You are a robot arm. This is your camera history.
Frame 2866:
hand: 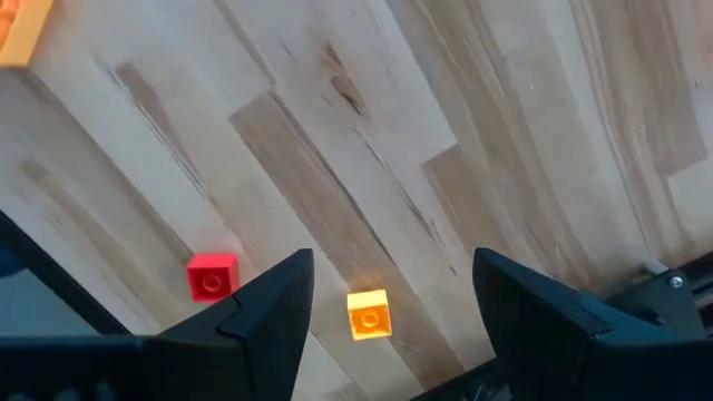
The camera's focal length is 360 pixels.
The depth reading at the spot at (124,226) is 10.8 inches.
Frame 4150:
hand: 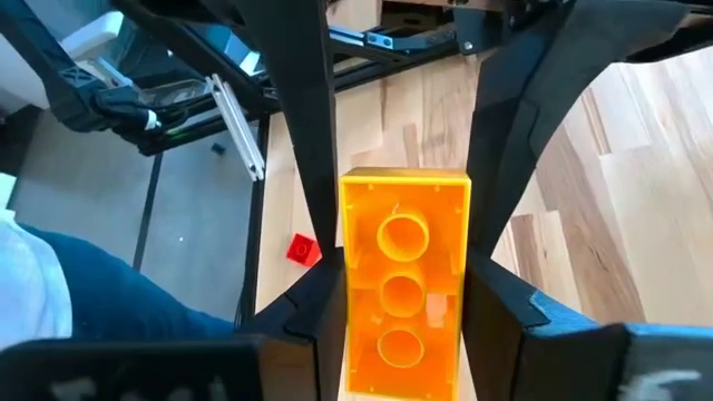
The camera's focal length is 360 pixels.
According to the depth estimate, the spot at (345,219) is 3.7 inches from the camera.
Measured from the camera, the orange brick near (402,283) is 3.9 inches away.
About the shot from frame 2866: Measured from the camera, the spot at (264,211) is 10.9 inches away.
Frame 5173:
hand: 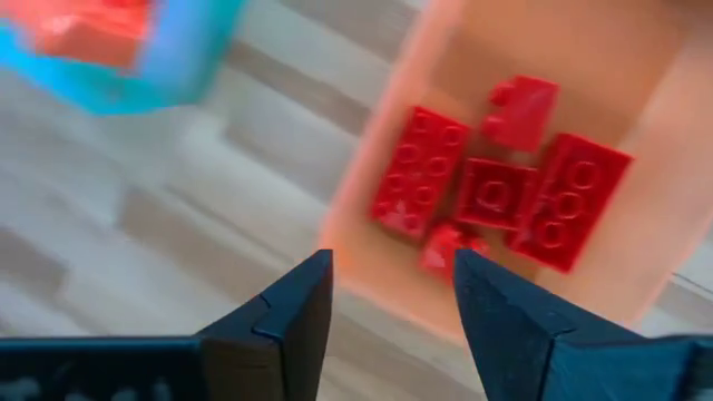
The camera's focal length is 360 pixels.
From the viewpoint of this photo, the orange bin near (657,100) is 7.0 inches away.
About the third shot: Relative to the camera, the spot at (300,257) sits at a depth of 8.9 inches.
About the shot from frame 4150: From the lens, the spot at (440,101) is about 17.3 inches away.
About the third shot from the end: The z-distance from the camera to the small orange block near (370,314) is 11.3 inches.
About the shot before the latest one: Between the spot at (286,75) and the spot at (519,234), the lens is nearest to the spot at (286,75).
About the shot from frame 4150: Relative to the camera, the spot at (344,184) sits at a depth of 3.7 inches.
